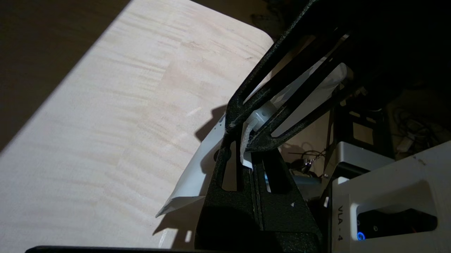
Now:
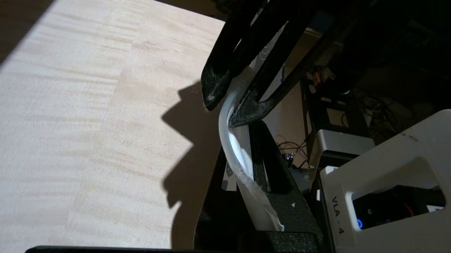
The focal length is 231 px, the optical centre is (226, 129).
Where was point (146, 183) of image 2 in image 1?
[173, 150]
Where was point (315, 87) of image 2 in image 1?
[346, 100]
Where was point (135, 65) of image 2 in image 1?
[180, 60]
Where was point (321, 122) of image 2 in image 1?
[343, 135]
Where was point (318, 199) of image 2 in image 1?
[325, 206]
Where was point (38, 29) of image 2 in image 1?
[116, 24]
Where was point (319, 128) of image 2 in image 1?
[340, 139]
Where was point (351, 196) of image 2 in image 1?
[357, 208]
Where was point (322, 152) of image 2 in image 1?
[338, 163]
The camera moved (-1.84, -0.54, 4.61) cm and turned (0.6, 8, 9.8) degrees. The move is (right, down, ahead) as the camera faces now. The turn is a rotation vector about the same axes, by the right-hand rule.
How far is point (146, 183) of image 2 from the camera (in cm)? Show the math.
Same point in image 1: (173, 150)
Lens distortion: small
With the camera's turn undone = (173, 150) rotated by (-0.6, -8, -9.8) degrees = (143, 165)
Disparity in y = 165 - 183 = -18 px
Pixels from centre = 165 - 129 = 36 px
Depth = (focal length × move down - pixels from centre × move ahead) / disparity = (231 × (-0.54) - 36 × 4.61) / (-18) = (-124.74 - 165.96) / (-18) = -290.7 / (-18) = 16.1 cm
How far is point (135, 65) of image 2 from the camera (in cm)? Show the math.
Same point in image 1: (180, 60)
Lens distortion: small
With the camera's turn undone = (180, 60) rotated by (-0.6, -8, -9.8) degrees = (134, 72)
Disparity in y = 72 - 65 = 7 px, too small to triangulate
Estimated depth ≈ 21.6 cm
